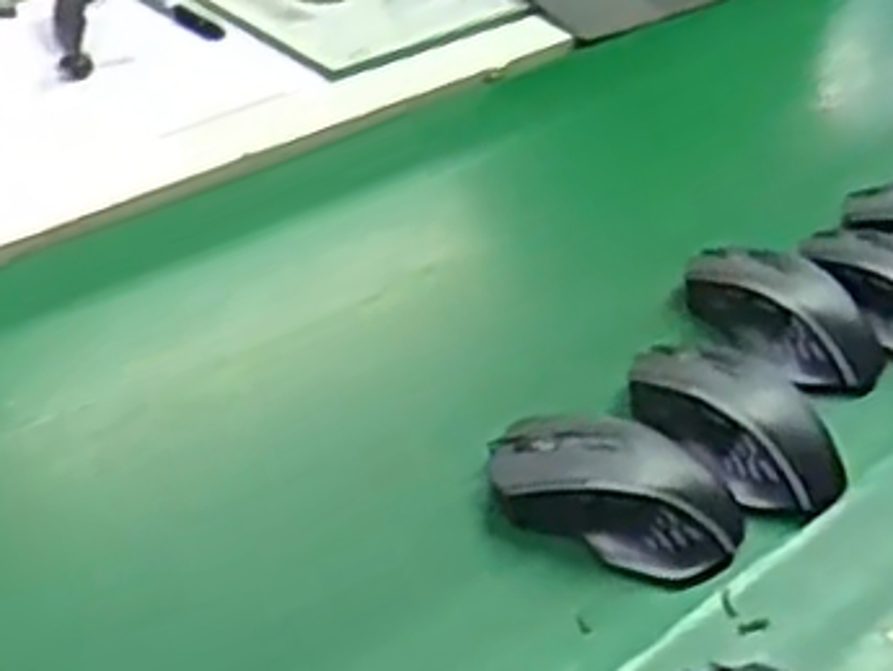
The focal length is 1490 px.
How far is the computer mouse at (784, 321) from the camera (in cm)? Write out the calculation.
Opposite edges: (693, 257), (880, 375)
True span ≈ 12.2 cm
Span in pixels = √((880 - 693)² + (375 - 257)²) = 221 px
Distance from the camera = focal length · true span / span in pixels = 1490 · 12.2 / 221 = 82.3 cm
